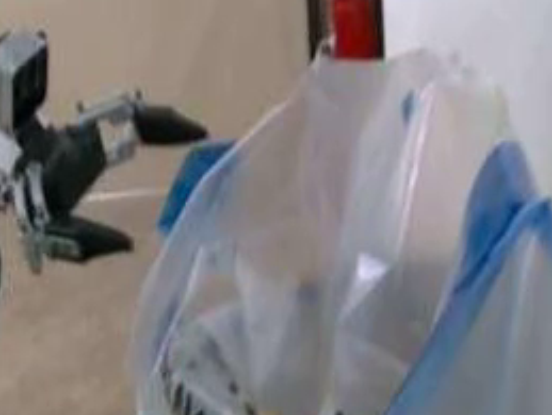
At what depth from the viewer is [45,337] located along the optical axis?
1.261 m

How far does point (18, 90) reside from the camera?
0.483 metres

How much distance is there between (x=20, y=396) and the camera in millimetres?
1056

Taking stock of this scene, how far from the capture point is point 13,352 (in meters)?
1.220

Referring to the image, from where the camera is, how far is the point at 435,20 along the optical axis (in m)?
0.965

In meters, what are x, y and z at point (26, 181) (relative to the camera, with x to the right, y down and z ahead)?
(-0.181, -0.014, 0.488)

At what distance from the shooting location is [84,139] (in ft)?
1.649

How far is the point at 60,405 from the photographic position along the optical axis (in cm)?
102.2

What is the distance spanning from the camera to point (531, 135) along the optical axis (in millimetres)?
800

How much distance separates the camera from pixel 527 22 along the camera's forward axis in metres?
0.788
